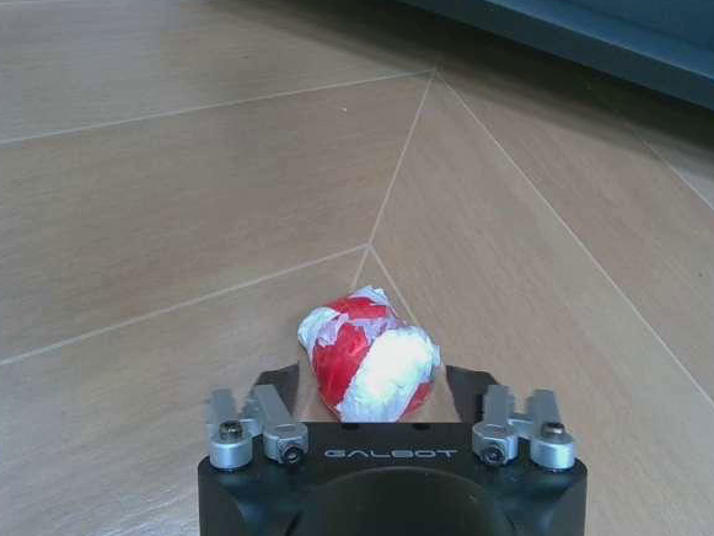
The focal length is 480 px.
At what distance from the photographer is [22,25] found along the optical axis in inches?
13.11

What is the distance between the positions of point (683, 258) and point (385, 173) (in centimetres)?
22.0

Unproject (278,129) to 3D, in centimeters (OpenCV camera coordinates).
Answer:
(-5.4, -9.4, 32.8)

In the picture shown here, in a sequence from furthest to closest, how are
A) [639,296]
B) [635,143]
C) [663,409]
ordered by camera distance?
1. [635,143]
2. [639,296]
3. [663,409]

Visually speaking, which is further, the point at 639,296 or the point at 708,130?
the point at 708,130

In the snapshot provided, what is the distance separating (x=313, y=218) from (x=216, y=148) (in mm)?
81

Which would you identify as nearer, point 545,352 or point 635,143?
point 545,352

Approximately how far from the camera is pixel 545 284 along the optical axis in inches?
11.90

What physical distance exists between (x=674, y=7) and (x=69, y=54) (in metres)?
0.431

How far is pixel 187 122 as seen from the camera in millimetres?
315

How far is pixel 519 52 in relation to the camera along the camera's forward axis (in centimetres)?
44.2

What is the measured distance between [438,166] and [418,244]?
0.073m

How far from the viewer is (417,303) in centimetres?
27.6

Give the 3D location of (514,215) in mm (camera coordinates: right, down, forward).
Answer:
(107, -36, 329)

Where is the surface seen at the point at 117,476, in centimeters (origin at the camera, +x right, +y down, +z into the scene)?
(-10.1, 8.8, 19.9)

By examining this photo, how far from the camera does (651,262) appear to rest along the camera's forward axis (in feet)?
1.092

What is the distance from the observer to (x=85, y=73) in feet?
1.052

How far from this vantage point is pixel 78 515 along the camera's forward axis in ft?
0.621

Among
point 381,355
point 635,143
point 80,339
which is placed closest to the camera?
point 381,355

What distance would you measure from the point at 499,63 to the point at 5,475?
1.458ft

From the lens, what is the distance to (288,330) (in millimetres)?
251

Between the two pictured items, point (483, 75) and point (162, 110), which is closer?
point (162, 110)

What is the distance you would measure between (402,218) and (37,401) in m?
0.217
